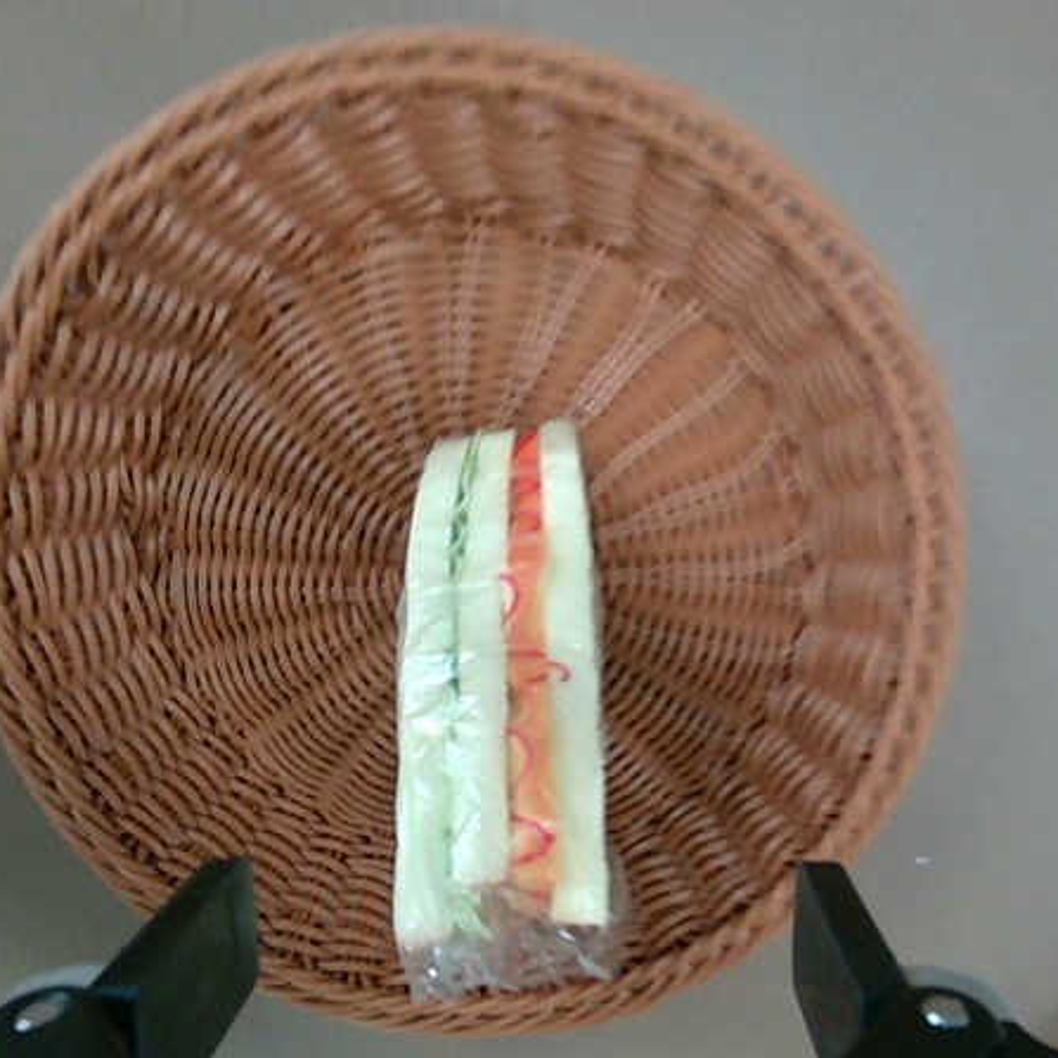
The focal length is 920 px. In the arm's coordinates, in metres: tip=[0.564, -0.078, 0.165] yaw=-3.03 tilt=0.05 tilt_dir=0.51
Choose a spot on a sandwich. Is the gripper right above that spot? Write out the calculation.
Sandwich: pixel (500, 725)
Going straight down, the gripper lands at: (560, 749)
Error right in the picture ~ -0.016 m
Error up in the picture ~ 0.004 m
Picture right, in the arm's axes = (cos(yaw), sin(yaw)) = (cos(-3.03), sin(-3.03)) = (-0.994, -0.111)
Picture up, in the arm's axes = (-sin(yaw), cos(yaw)) = (0.111, -0.994)
Move = error right * picture right + error up * picture up = -0.016 * (-0.994, -0.111) + 0.004 * (0.111, -0.994) = (0.016, -0.002) m
New position = tip + move = (0.564, -0.078) + (0.016, -0.002) = (0.580, -0.080) m
Distance to move = sqrt(0.016**2 + (-0.002)**2) = 0.016 m
Lined up (within 0.02 m)? 0.016 < 0.02, so yes
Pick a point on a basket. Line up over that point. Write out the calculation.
Basket: pixel (98, 424)
Going straight down, the gripper lands at: (560, 749)
Error right in the picture ~ -0.146 m
Error up in the picture ~ 0.078 m
Picture right, in the arm's axes = (cos(yaw), sin(yaw)) = (cos(-3.03), sin(-3.03)) = (-0.994, -0.111)
Picture up, in the arm's axes = (-sin(yaw), cos(yaw)) = (0.111, -0.994)
Move = error right * picture right + error up * picture up = -0.146 * (-0.994, -0.111) + 0.078 * (0.111, -0.994) = (0.154, -0.061) m
New position = tip + move = (0.564, -0.078) + (0.154, -0.061) = (0.718, -0.139) m
Distance to move = sqrt(0.154**2 + (-0.061)**2) = 0.166 m
Already lined up (within 0.02 m)? 0.166 >= 0.02, so no
